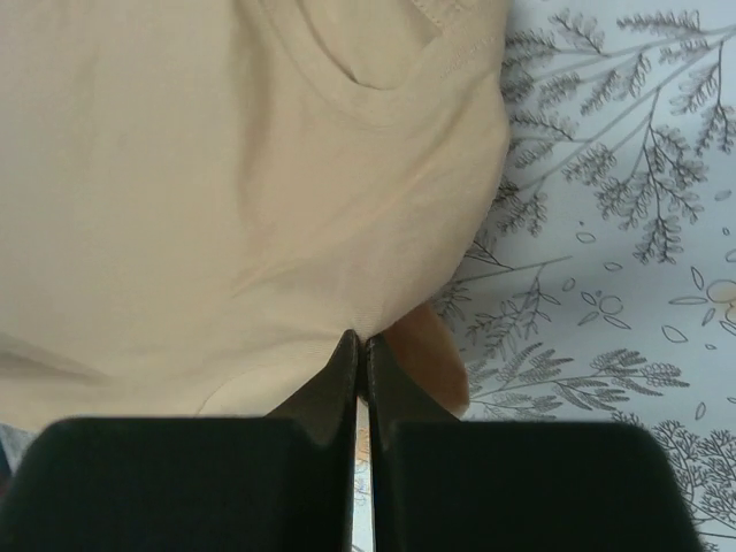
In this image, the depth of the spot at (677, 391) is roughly 18 centimeters.
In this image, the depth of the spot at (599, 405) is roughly 19 centimeters.
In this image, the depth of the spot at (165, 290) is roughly 28 centimeters.
